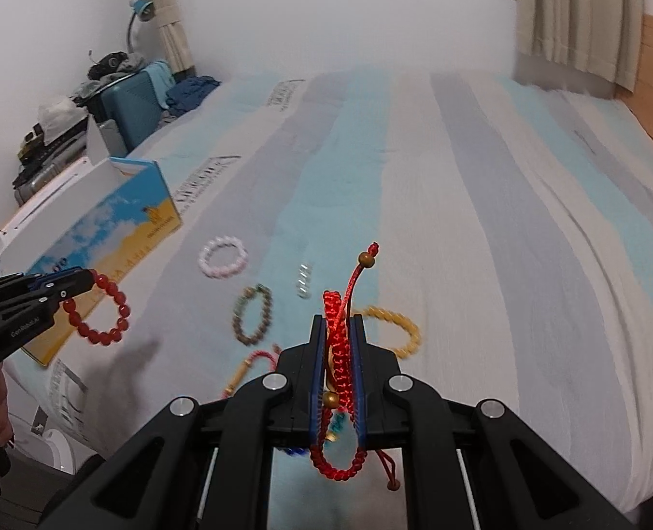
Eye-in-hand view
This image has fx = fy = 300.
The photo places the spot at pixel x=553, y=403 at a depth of 19.6 centimeters.
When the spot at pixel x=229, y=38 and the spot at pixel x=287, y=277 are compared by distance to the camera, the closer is the spot at pixel x=287, y=277.
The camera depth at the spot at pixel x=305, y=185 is 49.6 centimeters.
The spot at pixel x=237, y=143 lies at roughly 69.9 centimeters from the camera.
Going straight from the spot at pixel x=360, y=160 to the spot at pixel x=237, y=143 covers 35.1 centimeters.
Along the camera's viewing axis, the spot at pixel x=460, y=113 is 70.0 centimeters out.
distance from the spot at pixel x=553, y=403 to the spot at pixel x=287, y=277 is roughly 31.9 centimeters
